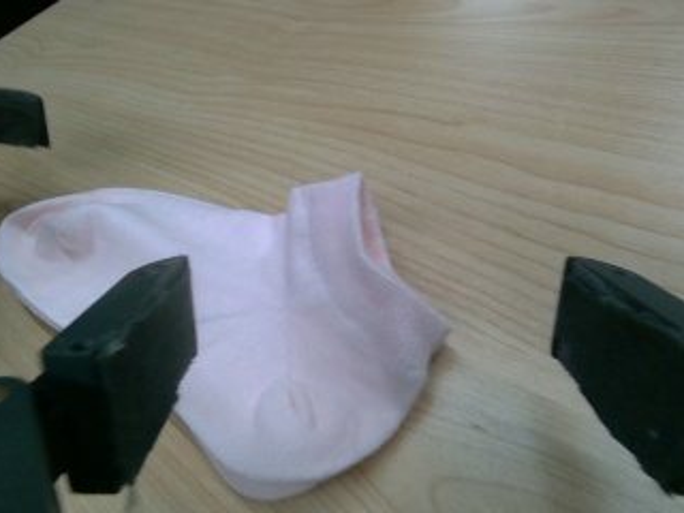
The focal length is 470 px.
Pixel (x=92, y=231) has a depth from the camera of 19.7cm.
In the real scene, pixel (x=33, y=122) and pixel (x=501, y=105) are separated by 20.7cm, point to point.
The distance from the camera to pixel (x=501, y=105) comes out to 19.6cm.
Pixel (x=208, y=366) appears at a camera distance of 14.9cm.
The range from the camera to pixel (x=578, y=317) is 8.8cm.
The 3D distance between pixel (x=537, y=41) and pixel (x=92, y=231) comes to 21.8cm.
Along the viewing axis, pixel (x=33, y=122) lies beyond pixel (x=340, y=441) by 8.0cm.
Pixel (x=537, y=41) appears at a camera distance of 21.6cm.
